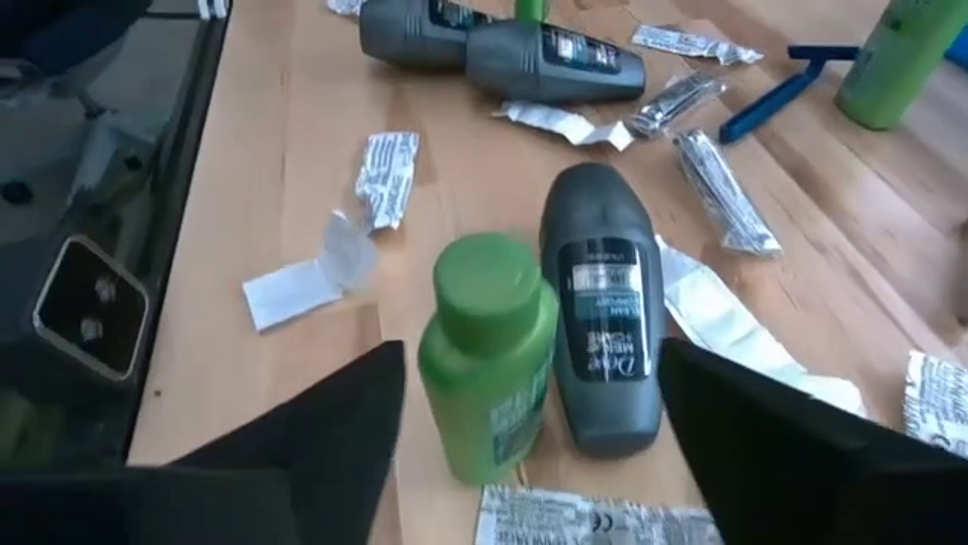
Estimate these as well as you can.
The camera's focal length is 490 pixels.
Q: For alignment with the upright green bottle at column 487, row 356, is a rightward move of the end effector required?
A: nope
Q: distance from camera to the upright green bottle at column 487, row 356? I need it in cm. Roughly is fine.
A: 11
